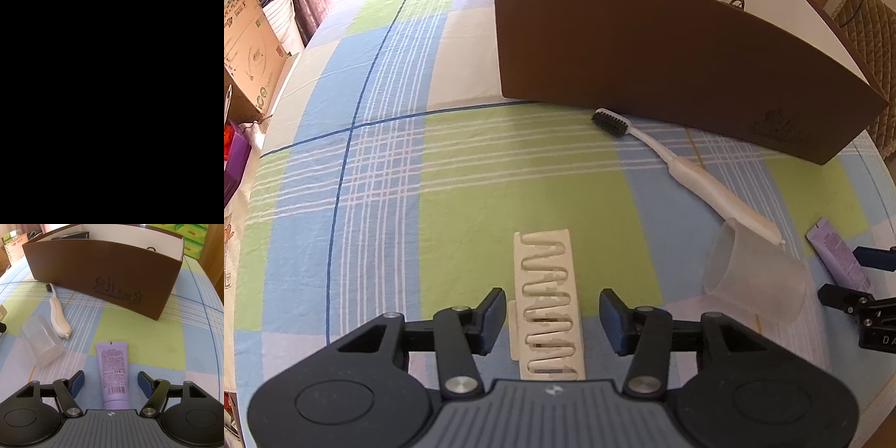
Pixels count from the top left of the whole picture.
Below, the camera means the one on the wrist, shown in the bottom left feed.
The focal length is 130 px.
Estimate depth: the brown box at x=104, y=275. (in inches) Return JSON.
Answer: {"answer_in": 7.3}
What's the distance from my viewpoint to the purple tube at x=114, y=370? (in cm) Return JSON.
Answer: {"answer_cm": 14.4}
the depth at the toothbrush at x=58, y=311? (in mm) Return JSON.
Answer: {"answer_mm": 204}
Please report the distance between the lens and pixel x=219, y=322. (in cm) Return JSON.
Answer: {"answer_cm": 21.6}
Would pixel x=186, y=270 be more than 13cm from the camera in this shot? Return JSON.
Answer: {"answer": true}
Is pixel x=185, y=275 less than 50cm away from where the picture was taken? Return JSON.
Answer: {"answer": true}
